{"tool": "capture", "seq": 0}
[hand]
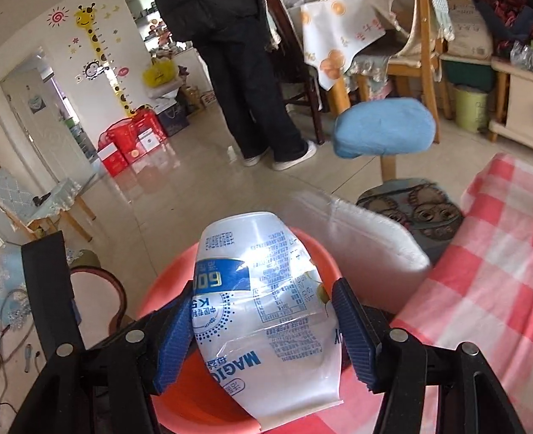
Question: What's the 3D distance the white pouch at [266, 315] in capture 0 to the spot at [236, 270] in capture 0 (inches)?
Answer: 0.9 in

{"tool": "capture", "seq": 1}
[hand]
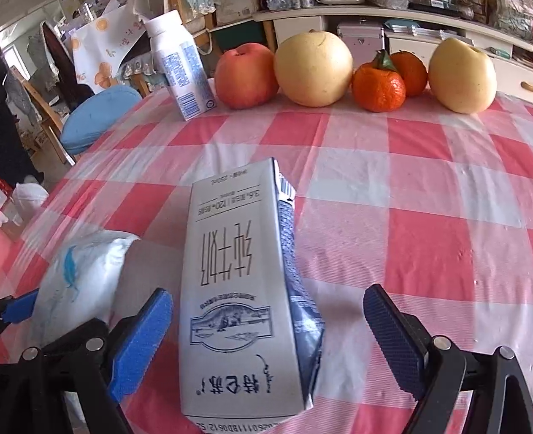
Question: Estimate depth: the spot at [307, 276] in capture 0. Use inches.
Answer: 4.3 in

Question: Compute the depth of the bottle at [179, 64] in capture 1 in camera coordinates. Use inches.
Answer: 9.5 in

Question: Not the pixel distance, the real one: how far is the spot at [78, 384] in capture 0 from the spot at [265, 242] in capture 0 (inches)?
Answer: 3.6 in

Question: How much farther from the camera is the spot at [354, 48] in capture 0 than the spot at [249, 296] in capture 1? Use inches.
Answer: 34.5 in

